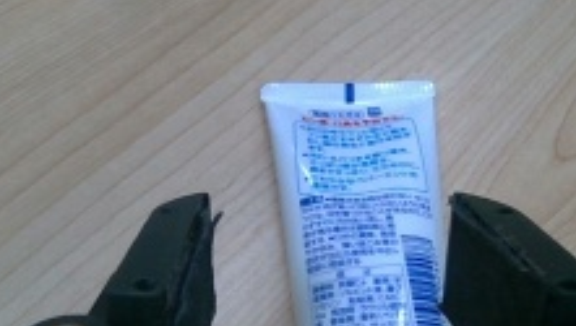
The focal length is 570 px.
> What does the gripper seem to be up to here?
It seems to be reaching for a squeeze tube lying on a table.
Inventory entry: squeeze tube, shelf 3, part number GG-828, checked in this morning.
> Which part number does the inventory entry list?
GG-828
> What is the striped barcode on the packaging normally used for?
Scanning to identify the product
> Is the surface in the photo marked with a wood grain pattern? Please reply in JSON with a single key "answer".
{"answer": "yes"}
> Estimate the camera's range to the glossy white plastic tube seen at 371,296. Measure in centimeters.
15 centimetres
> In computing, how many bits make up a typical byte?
Eight bits
